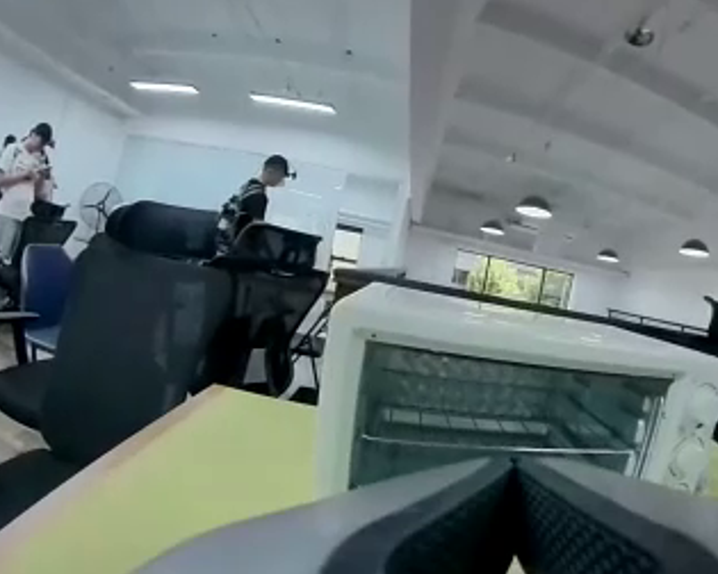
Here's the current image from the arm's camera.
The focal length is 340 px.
Going straight from the spot at [507, 101] to the toaster oven at [500, 402] covers 14.5 ft.
The toaster oven at [500, 402] sits 1.7 ft from the camera.
In camera coordinates, the spot at [507, 101] has a depth of 12.4 ft.
Looking at the spot at [580, 515] and the spot at [550, 151], the camera sits closer to the spot at [580, 515].
